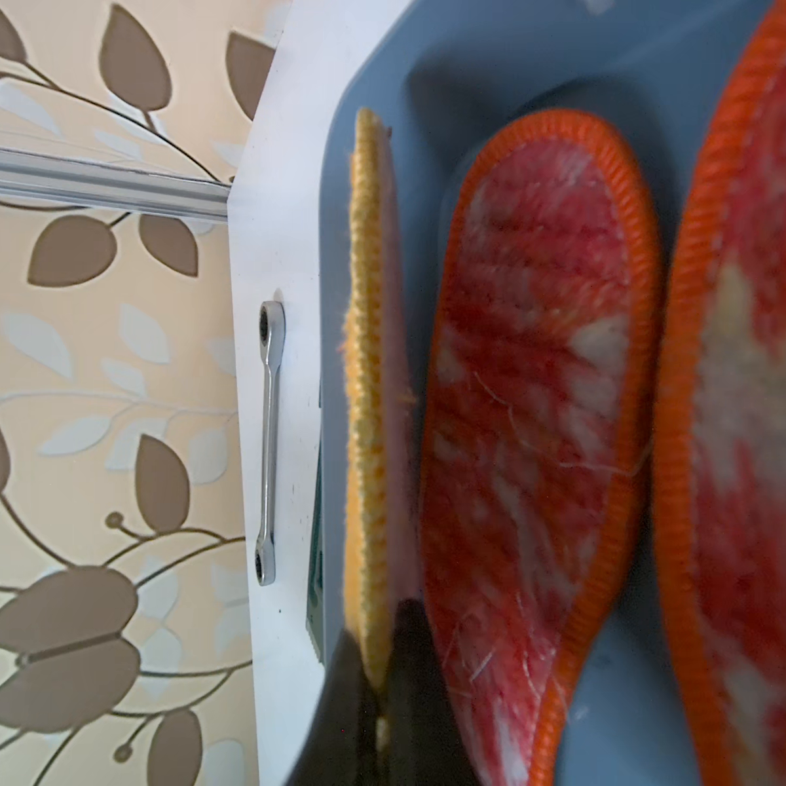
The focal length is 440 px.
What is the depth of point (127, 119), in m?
0.412
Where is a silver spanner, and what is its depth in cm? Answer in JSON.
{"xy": [268, 442], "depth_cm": 33.7}
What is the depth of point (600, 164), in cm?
8.6
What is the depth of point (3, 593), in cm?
43.7
